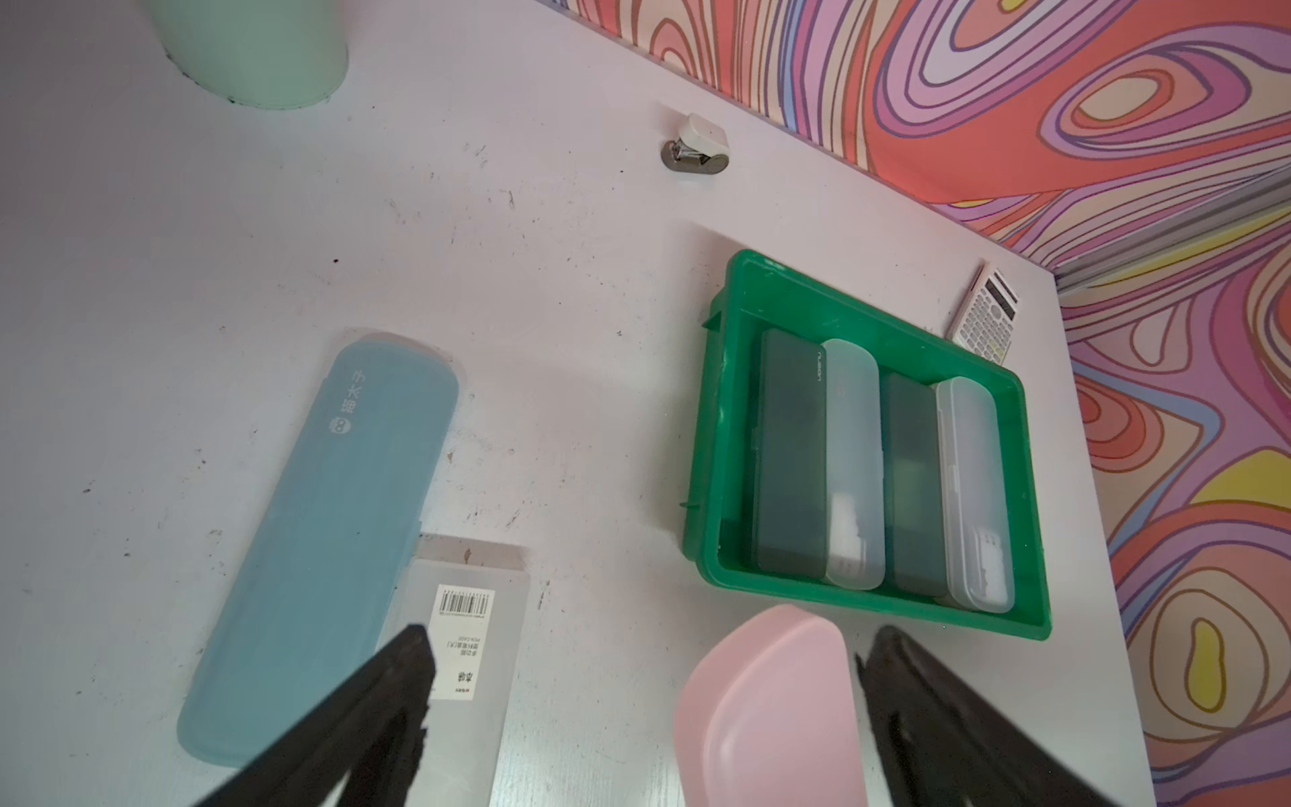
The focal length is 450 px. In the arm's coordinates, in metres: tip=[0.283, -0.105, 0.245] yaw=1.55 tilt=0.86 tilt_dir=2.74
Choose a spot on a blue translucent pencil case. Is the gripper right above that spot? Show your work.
Blue translucent pencil case: at (298, 629)
Where the gripper would land: (510, 586)
Gap right in the image ≈ -0.108 m
Gap up in the image ≈ -0.018 m
Image right, in the arm's axes = (cos(yaw), sin(yaw)) = (cos(1.55), sin(1.55)) = (0.021, 1.000)
Image up, in the arm's axes = (-sin(yaw), cos(yaw)) = (-1.000, 0.021)
Move = gap right × image right + gap up × image up = -0.108 × (0.021, 1.000) + (-0.018) × (-1.000, 0.021) = (0.016, -0.108) m
Target = tip + move = (0.283, -0.105) + (0.016, -0.108) = (0.299, -0.213) m
Distance to move = √(0.016² + (-0.108)²) = 0.109 m
Lined up (within 0.02 m)? 0.109 ≥ 0.02, so no
